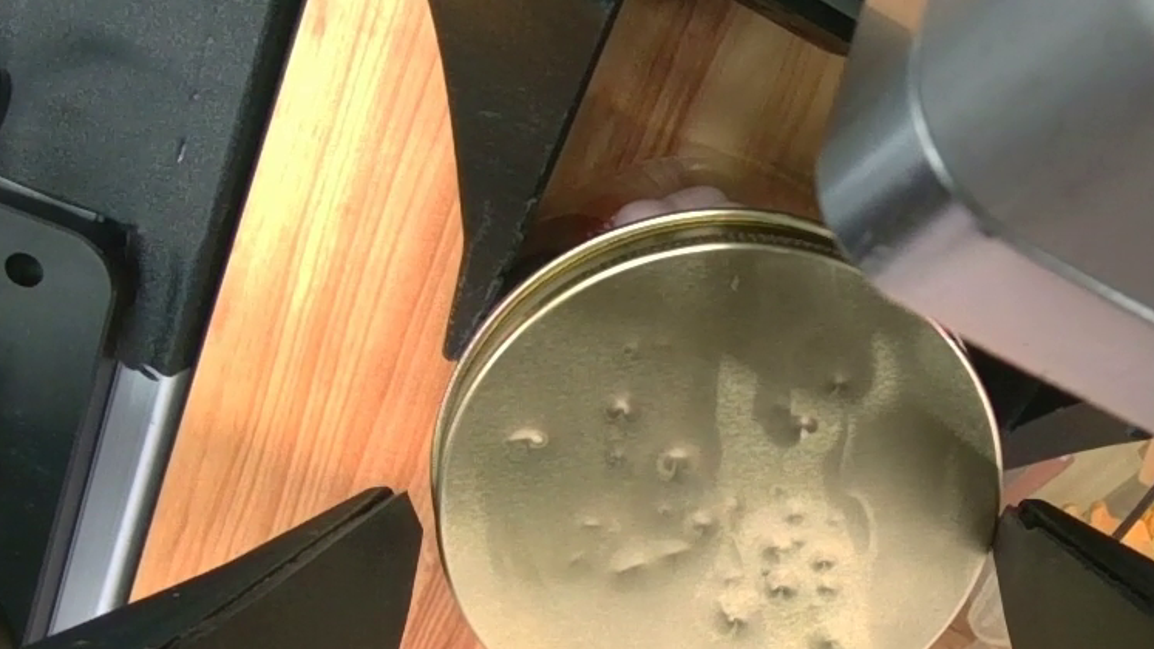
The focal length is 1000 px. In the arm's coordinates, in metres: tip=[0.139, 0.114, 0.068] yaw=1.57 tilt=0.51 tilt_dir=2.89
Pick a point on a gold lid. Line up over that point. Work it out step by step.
Gold lid: at (716, 470)
Spot straight below the gripper: (703, 525)
Offset right in the image: about 0.002 m
Offset up in the image: about 0.009 m
Image right, in the arm's axes = (cos(yaw), sin(yaw)) = (cos(1.57), sin(1.57)) = (0.001, 1.000)
Image up, in the arm's axes = (-sin(yaw), cos(yaw)) = (-1.000, 0.001)
Move = offset right * image right + offset up * image up = 0.002 * (0.001, 1.000) + 0.009 * (-1.000, 0.001) = (-0.009, 0.002) m
New position = tip + move = (0.139, 0.114) + (-0.009, 0.002) = (0.130, 0.116) m
Distance to move = sqrt((-0.009)^2 + 0.002^2) = 0.009 m
Lined up to begin with (within 0.02 m)? 0.009 < 0.02, so yes
